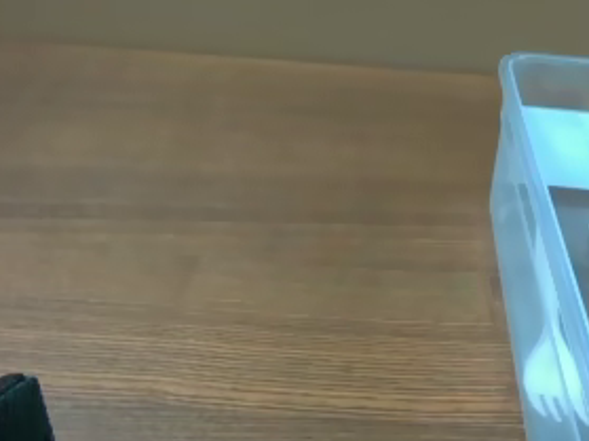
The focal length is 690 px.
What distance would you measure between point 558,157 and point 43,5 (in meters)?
0.449

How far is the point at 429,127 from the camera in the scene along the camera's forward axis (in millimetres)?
517

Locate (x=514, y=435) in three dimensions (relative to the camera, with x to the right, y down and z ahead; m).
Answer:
(0.096, 0.094, 0.297)

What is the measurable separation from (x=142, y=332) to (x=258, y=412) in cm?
7.5

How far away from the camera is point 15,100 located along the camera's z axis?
0.534m

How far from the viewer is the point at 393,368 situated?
32.8 centimetres

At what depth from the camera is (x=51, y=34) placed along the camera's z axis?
0.621 metres

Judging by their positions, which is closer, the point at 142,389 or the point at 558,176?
the point at 142,389

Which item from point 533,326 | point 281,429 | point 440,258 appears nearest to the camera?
point 281,429

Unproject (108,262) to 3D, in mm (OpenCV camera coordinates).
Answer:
(-98, 22, 386)

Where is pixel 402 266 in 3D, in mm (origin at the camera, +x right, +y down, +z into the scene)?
(62, 26, 387)

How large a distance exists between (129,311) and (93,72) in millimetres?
286

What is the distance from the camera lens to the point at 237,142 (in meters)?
0.491

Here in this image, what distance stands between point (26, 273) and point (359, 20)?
0.349m

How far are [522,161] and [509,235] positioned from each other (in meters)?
0.079

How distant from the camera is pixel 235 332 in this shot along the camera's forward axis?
34.7 cm

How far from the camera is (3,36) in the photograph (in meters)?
0.626

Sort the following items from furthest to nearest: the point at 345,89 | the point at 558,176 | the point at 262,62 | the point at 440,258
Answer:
the point at 262,62 → the point at 345,89 → the point at 558,176 → the point at 440,258

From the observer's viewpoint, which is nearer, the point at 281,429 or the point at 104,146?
the point at 281,429

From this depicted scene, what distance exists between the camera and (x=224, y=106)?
535 millimetres

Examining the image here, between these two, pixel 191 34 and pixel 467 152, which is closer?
pixel 467 152

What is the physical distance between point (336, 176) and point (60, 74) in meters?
0.257

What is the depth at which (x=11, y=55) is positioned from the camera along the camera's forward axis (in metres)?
0.596
